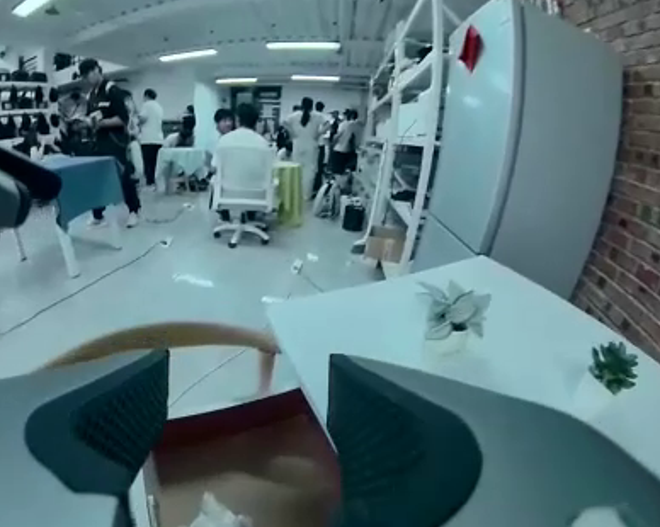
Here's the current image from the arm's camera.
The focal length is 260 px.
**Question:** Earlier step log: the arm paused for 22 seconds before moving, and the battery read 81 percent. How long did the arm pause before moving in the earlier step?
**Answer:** The arm paused for 22 seconds.

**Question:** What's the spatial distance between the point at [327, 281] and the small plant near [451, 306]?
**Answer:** ~150.7 centimetres

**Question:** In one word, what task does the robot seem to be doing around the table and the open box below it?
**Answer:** Tidying

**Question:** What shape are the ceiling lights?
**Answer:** Long, thin rectangles

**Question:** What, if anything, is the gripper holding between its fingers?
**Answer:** The gripper isn't holding anything between its fingers.

